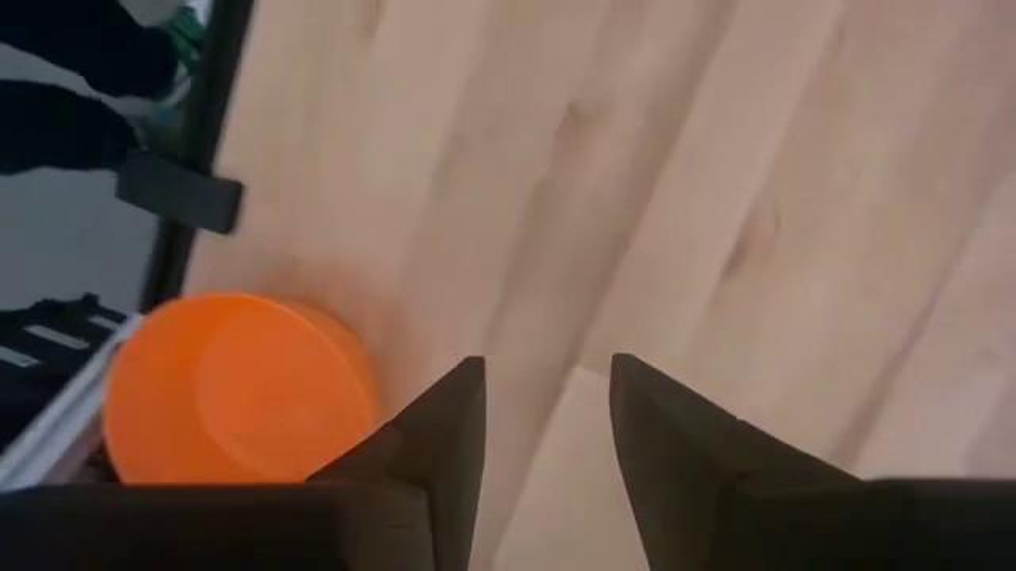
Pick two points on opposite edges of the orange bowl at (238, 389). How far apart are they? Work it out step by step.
Physical size ≈ 11.4 cm
Edge pixels: (107, 388), (377, 388)
Apparent size = 377 − 107 = 270 px
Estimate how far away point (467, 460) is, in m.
0.076
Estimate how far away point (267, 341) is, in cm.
25.3
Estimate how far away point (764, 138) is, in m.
0.223
